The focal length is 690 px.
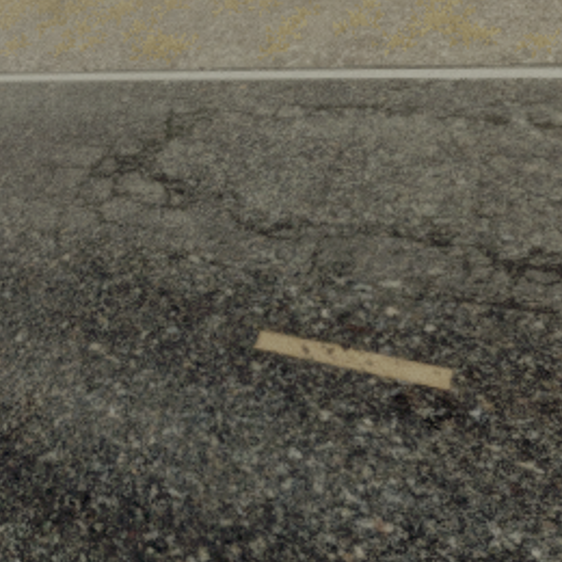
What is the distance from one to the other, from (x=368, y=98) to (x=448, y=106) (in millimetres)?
953

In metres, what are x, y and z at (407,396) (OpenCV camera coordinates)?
(1.01, 0.88, 6.14)

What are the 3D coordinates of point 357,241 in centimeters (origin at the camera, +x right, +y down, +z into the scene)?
(74, -44, 703)

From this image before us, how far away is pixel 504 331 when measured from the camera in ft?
20.2

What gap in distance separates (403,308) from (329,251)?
96 cm

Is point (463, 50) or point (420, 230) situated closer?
point (420, 230)

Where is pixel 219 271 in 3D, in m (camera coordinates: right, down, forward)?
(-0.66, -0.14, 7.36)

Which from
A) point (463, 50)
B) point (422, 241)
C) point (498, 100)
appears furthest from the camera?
point (463, 50)

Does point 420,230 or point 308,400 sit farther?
point 420,230

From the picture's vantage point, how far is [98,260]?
7957 mm

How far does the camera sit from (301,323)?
6.76m

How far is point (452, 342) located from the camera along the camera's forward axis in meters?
6.24

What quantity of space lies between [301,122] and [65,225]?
3172 millimetres

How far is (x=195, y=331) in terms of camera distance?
23.2 feet

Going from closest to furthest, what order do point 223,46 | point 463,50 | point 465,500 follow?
point 465,500 → point 463,50 → point 223,46

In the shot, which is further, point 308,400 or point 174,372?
point 174,372

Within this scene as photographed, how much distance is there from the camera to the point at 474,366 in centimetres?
609

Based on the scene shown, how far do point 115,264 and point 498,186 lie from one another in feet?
13.6

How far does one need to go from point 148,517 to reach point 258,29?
21.7ft

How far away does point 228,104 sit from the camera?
344 inches

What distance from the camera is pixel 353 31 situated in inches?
347

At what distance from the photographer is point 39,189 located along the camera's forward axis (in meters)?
8.94

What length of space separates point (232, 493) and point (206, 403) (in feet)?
2.71
